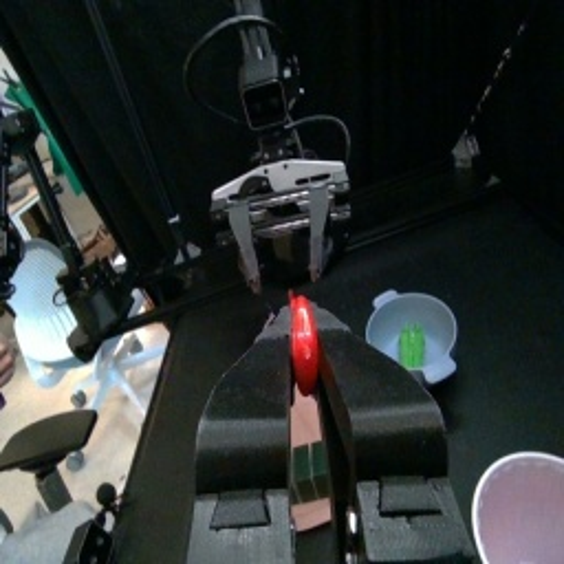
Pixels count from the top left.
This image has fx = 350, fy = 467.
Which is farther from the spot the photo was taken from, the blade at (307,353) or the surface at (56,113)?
surface at (56,113)

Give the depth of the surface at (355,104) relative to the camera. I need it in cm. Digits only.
84.2

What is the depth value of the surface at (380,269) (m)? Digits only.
0.692

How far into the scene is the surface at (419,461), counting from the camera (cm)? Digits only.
7.2

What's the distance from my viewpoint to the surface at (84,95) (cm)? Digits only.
84.4

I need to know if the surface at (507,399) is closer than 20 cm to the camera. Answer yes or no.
No.

